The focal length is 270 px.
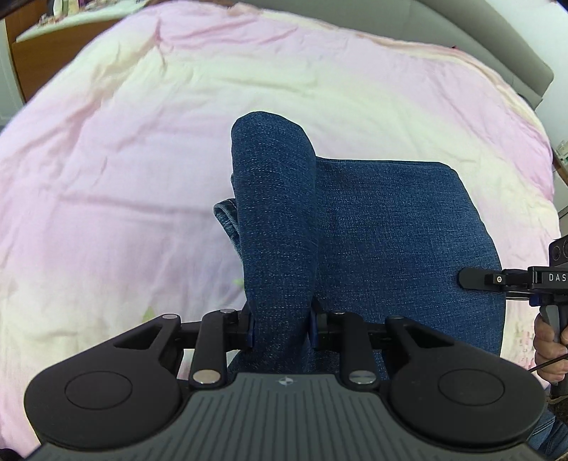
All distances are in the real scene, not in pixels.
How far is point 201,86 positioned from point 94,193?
225mm

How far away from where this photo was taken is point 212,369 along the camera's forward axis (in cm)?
6.4

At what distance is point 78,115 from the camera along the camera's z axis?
296 mm

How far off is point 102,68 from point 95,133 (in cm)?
20.1

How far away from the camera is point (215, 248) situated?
256 millimetres

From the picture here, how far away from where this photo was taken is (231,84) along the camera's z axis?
0.37 metres

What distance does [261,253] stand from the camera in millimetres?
123

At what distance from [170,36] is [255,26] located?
0.22m

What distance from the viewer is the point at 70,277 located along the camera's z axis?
8.41 inches

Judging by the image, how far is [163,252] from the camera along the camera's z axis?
0.819ft

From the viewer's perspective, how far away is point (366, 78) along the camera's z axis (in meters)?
0.50

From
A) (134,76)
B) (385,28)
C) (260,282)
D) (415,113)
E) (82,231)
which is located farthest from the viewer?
(385,28)

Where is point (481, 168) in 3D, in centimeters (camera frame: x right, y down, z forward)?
(45.4, -15.9, 48.9)

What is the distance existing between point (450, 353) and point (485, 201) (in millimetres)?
539

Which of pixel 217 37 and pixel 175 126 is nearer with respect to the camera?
pixel 175 126

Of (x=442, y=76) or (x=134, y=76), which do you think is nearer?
(x=134, y=76)

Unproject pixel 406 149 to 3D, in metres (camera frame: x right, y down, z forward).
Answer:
(0.210, -0.155, 0.423)
